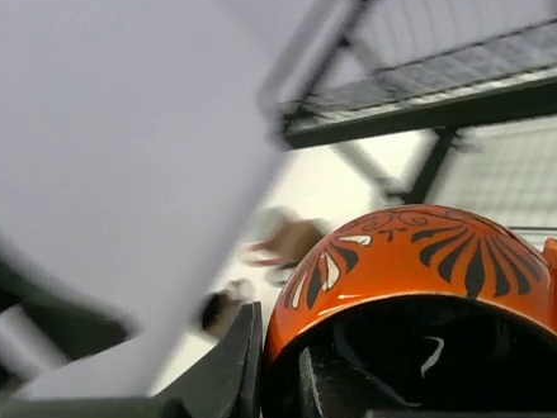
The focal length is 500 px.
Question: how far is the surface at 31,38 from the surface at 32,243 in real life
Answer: 31.4 cm

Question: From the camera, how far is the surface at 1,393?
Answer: 28.1 cm

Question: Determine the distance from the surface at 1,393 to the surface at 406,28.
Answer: 70.2 cm

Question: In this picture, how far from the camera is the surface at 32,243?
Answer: 77.1 cm

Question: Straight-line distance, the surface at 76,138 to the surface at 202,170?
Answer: 22.4 cm

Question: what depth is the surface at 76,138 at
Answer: 81.1 cm

